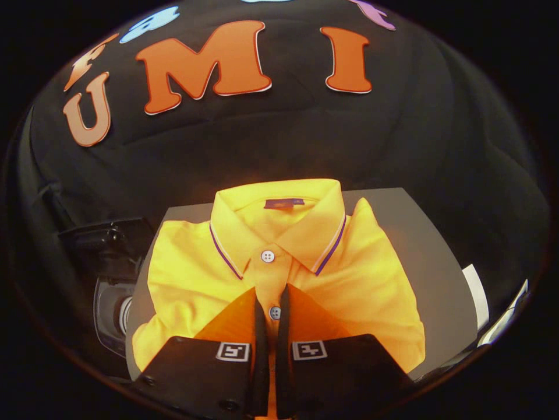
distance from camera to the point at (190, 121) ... 44.9 cm
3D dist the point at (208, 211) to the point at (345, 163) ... 51.1 cm
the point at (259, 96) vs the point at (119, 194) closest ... the point at (259, 96)
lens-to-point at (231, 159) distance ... 56.1 cm
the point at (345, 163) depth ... 60.5 cm
